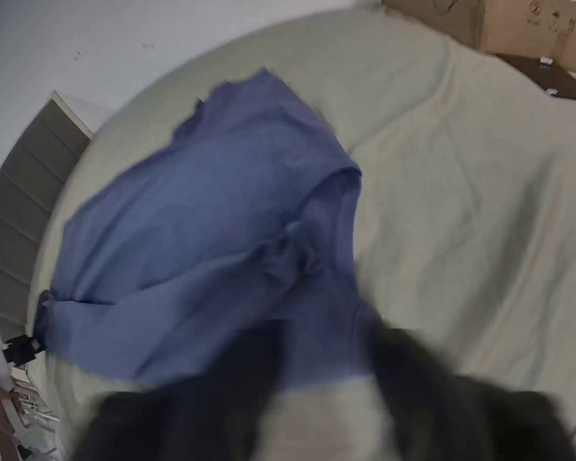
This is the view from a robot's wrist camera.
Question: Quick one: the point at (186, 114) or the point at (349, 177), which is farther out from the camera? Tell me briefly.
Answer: The point at (186, 114) is farther.

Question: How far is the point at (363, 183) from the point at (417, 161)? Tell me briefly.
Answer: 55 millimetres or so.

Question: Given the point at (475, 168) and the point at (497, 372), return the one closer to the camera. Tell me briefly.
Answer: It's the point at (497, 372).

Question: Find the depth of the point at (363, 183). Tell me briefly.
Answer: Roughly 181 millimetres from the viewpoint.

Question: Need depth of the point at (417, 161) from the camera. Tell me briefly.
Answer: That's 174 millimetres.

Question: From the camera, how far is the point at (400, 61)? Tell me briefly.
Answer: Roughly 264 millimetres.

